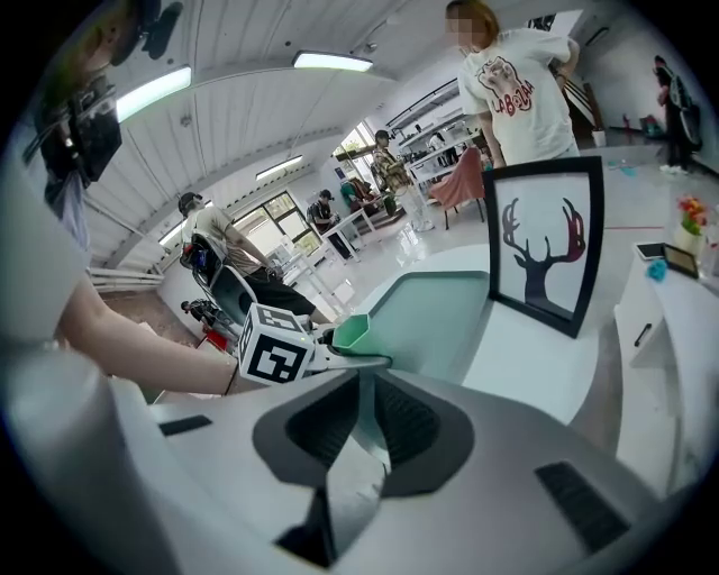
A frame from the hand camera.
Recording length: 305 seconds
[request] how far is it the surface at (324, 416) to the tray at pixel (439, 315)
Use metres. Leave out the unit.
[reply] 0.279
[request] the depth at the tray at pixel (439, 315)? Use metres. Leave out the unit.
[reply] 0.300
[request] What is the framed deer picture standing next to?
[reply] A grey-green tray
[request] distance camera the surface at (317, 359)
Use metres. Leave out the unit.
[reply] 0.201
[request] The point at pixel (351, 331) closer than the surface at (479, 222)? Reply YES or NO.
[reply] YES
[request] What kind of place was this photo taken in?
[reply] It was taken indoors, in a large white room with tables, chairs and strip lights on the ceiling.
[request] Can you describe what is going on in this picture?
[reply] A wide fisheye view looks past a gripper into a bright white room where several people are standing or sitting. Nearby are a grey-green tray, a black-framed picture and a white cube with black square markers. Shelves, chairs and windows can be seen further back.
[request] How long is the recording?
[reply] 305 seconds
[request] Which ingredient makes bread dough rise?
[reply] Yeast
